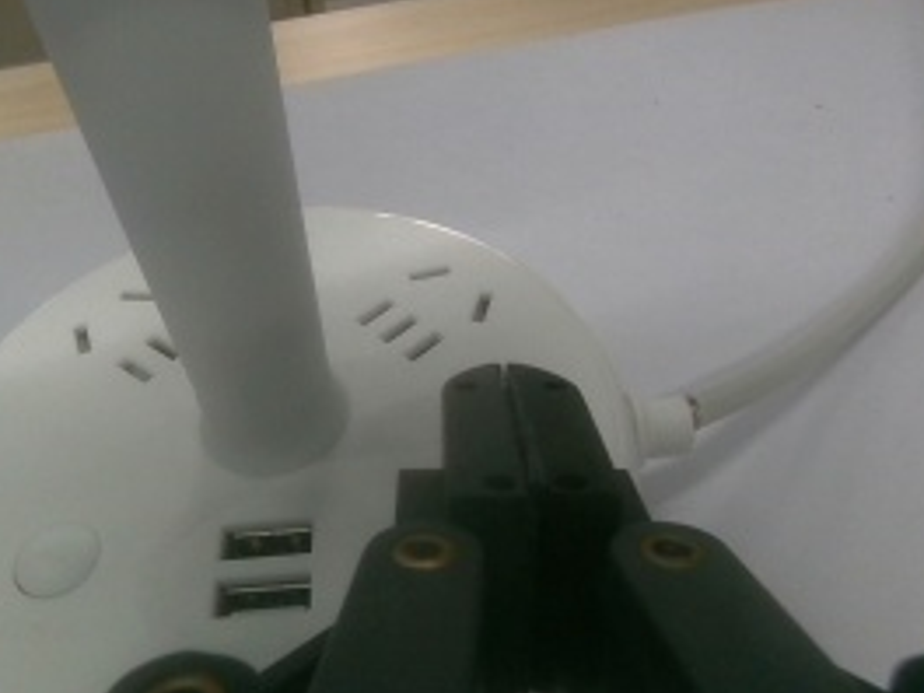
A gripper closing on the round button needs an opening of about 1.2 cm.
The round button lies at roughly 10.8 cm from the camera.
